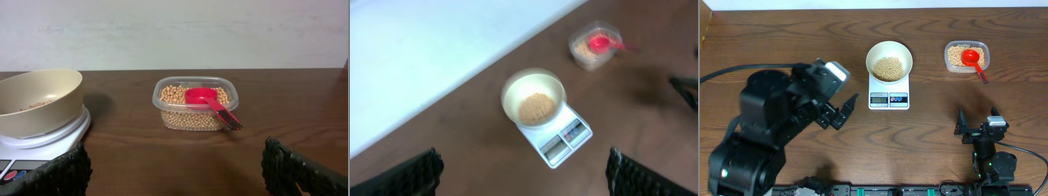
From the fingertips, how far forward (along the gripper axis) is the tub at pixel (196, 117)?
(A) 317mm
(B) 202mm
B
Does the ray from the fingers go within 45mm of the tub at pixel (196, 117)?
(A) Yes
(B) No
B
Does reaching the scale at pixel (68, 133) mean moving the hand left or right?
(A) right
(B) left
B
